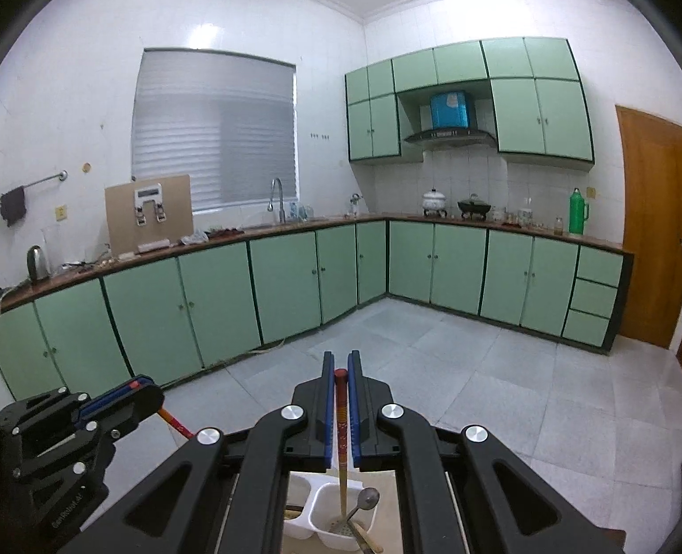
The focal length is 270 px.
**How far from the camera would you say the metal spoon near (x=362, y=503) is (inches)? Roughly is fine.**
roughly 9 inches

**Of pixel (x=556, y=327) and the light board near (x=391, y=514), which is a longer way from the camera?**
pixel (x=556, y=327)

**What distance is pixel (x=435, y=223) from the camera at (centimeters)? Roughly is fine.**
roughly 210 centimeters

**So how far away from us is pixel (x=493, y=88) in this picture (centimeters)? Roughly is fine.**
roughly 147 centimeters

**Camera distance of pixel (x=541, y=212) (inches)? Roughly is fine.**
roughly 72 inches

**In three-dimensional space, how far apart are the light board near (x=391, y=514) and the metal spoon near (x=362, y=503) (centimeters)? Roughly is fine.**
roughly 13 centimeters

